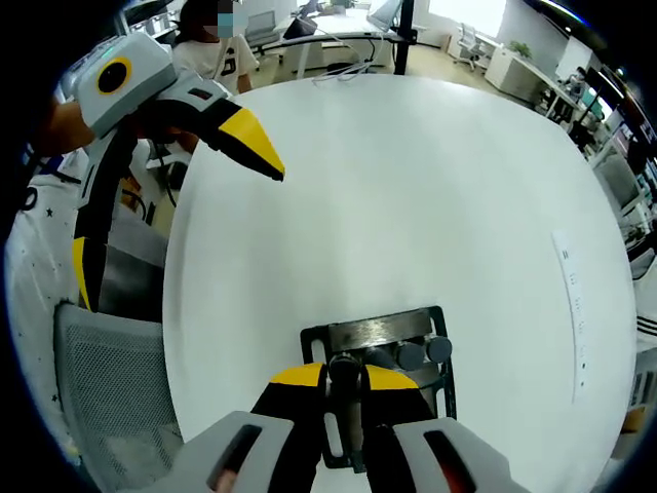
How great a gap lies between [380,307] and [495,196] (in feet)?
0.77

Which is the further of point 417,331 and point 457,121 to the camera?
point 457,121

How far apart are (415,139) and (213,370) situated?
0.40 meters

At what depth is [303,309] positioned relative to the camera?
205 mm

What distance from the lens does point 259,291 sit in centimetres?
21.1

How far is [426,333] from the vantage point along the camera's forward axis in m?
0.15

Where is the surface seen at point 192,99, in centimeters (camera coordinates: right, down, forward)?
(-9.1, -10.1, 8.5)

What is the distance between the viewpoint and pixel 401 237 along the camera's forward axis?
0.23 meters

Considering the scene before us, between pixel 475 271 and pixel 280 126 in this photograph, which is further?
pixel 280 126

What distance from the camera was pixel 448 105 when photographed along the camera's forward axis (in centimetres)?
32.3

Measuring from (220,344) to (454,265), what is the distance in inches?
10.42

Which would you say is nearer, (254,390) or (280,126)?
(254,390)

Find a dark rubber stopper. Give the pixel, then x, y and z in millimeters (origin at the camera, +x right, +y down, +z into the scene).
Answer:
(343, 368), at (3, 63, 115)

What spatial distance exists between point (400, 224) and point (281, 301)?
0.15m

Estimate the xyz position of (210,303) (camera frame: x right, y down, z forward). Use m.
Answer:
(-0.139, 0.048, 0.207)

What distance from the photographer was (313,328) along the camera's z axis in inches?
7.65

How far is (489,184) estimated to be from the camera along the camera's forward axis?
252mm

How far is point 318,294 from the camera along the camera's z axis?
0.686 ft
